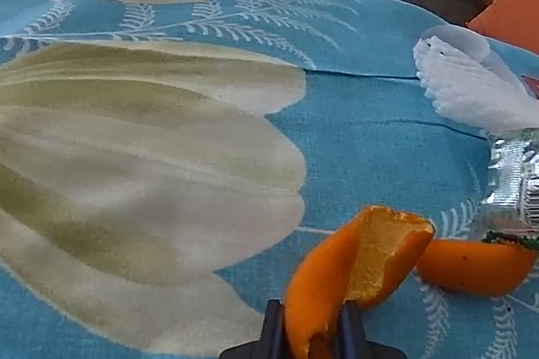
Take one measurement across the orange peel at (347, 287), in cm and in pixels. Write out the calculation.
True span ≈ 2.6 cm
Opposite edges: (302, 260), (376, 305)
Apparent span = √((376 − 302)² + (305 − 260)²) = 87 px
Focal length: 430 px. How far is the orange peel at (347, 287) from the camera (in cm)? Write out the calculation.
Depth = focal length × true span / apparent span = 430 × 2.6 / 87 = 12.9 cm
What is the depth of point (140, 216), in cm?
13.0
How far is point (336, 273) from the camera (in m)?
0.123
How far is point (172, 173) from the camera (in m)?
0.143
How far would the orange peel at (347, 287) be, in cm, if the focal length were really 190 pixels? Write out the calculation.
Depth = focal length × true span / apparent span = 190 × 2.6 / 87 = 5.7 cm
